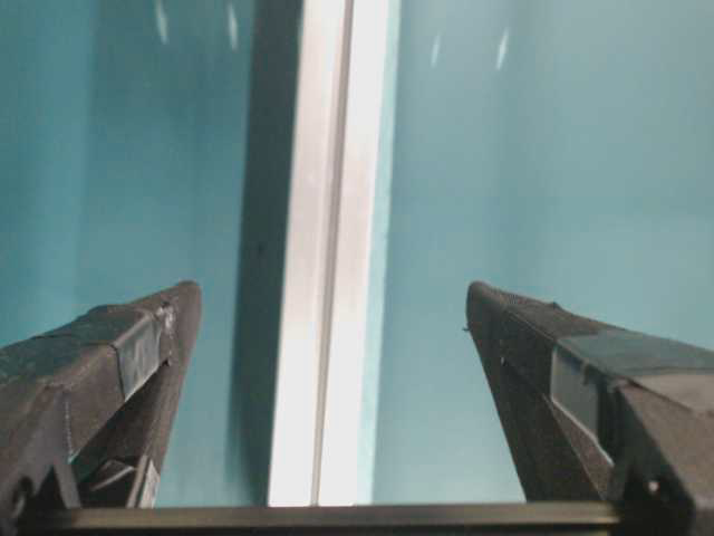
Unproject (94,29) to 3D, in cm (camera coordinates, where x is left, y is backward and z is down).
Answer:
(10.3, -29.2, -9.6)

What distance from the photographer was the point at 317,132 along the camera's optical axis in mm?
288

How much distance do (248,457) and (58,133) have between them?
154 mm

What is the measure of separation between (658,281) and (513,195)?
70 mm

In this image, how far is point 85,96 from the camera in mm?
290

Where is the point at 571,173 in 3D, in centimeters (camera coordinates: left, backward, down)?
(-9.6, -29.9, -3.8)

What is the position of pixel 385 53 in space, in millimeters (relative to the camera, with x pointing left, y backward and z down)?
(-17, -295, -88)

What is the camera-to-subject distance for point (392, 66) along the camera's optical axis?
0.300 m

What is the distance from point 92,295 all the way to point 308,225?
3.64 inches

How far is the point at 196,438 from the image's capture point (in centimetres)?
29.3

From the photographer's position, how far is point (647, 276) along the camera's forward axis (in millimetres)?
297

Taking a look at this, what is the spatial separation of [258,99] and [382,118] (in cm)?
5.3

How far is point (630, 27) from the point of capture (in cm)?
30.2

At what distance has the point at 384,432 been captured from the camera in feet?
0.971

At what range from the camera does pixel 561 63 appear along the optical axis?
0.986 feet

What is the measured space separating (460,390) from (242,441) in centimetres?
9.3

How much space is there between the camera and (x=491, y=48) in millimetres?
303

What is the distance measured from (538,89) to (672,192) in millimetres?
71
